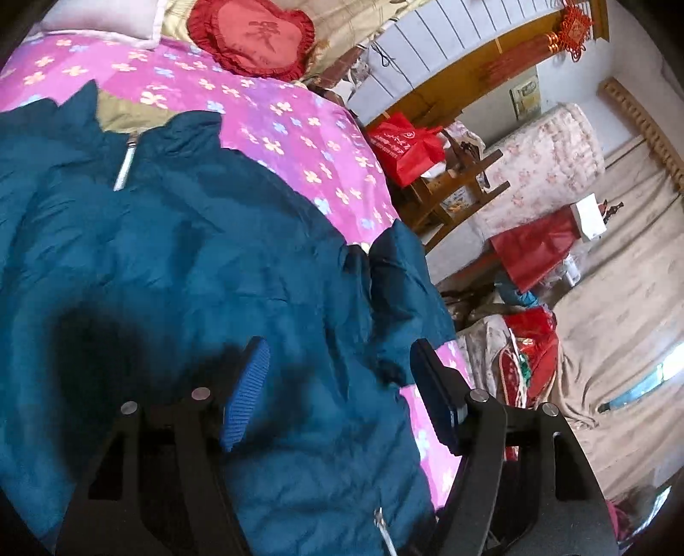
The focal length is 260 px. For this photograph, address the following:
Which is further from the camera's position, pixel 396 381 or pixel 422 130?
pixel 422 130

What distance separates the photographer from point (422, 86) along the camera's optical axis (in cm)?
98.2

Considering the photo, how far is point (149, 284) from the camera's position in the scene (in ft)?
0.487

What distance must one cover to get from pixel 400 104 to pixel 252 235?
123.7 centimetres

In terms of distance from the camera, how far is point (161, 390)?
0.398ft

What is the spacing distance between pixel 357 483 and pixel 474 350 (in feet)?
3.182

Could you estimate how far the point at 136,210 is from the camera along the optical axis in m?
0.155

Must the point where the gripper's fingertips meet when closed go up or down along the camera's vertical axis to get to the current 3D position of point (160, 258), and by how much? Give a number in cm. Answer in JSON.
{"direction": "up", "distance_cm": 5.0}

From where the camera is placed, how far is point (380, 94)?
1.009 meters

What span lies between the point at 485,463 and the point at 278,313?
0.673ft

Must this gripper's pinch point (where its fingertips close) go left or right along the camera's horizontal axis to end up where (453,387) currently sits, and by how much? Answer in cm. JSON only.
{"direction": "right", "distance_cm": 3.9}

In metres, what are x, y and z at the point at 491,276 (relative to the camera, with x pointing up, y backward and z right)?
(0.022, -1.595, 1.051)

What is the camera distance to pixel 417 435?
1.003 ft

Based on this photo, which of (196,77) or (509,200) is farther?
(509,200)

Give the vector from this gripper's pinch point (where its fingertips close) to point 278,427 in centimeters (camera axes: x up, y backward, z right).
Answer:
(-7.4, -3.7, -4.4)

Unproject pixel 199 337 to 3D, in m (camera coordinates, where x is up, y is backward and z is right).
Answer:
(-0.040, -0.161, -0.096)

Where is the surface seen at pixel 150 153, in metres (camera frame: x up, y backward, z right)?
(0.113, -0.172, -0.170)

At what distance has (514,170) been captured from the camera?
123.0 centimetres

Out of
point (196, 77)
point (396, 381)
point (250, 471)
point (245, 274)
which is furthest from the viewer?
point (196, 77)

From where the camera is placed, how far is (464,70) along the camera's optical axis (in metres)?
0.897

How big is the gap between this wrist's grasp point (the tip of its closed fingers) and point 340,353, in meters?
0.130

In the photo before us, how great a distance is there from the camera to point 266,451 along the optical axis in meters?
0.147

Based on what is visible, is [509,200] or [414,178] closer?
[414,178]

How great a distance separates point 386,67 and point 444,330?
1.086 metres

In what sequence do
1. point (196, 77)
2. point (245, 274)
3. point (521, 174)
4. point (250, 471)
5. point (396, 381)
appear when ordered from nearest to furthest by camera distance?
point (250, 471)
point (245, 274)
point (396, 381)
point (196, 77)
point (521, 174)

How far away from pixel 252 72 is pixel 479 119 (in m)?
1.374

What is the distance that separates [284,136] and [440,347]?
20.82 inches
